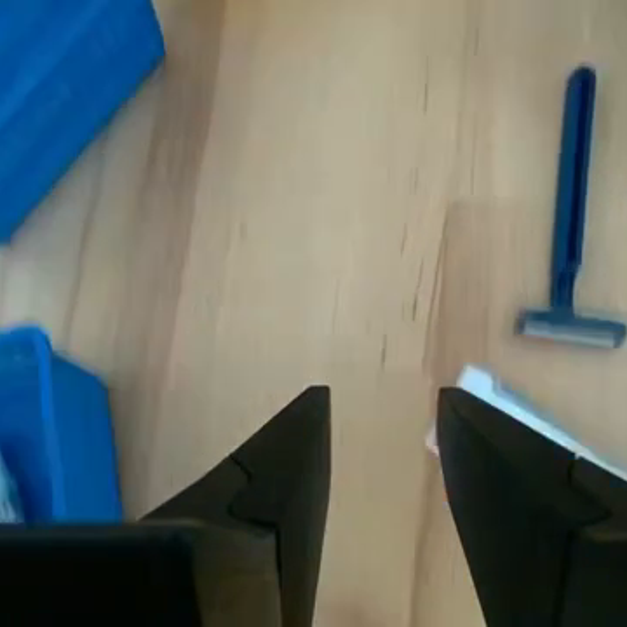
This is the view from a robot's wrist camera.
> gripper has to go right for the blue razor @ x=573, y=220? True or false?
True.
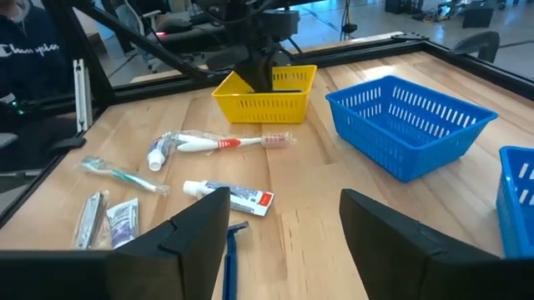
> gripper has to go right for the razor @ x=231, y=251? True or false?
False.
